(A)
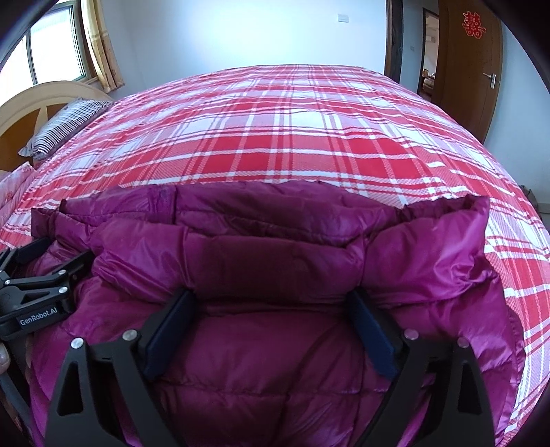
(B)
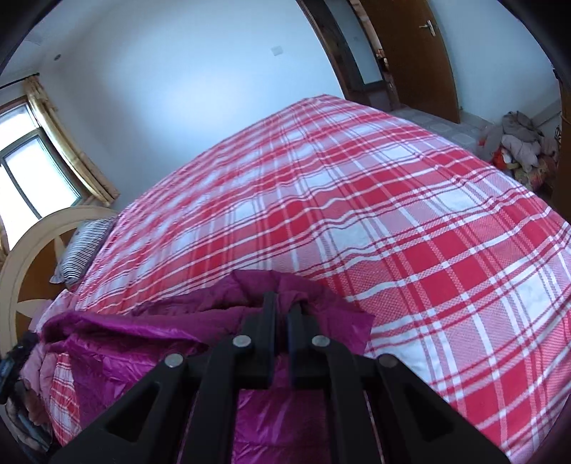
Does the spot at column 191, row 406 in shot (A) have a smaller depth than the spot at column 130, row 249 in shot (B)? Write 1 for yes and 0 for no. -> 1
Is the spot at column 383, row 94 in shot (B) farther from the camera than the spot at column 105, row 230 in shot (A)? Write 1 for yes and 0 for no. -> 1
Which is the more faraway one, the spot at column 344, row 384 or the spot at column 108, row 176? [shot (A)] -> spot at column 108, row 176
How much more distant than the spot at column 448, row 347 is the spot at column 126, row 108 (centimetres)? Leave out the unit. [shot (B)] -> 138.4
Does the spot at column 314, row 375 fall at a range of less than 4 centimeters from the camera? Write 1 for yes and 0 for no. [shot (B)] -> 0
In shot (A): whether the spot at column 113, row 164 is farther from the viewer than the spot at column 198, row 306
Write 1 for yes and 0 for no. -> 1
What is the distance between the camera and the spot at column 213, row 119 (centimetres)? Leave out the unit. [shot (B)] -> 183.0
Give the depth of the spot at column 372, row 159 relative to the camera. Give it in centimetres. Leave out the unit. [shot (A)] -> 19.6
